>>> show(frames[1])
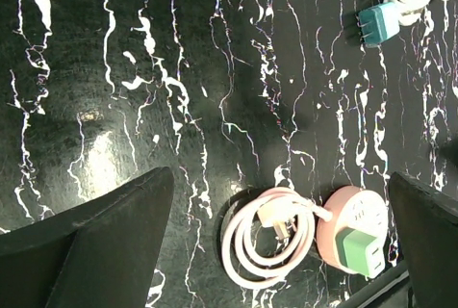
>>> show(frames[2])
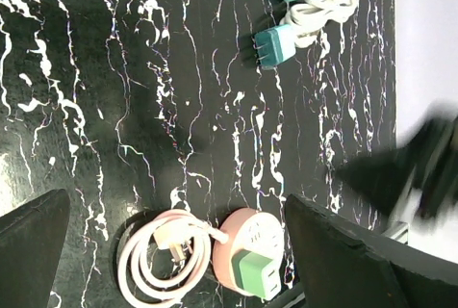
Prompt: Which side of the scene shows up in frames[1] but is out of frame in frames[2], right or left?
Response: Left.

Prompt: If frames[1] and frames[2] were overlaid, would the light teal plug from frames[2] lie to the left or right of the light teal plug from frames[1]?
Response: Left.

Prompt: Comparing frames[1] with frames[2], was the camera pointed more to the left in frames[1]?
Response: Yes.

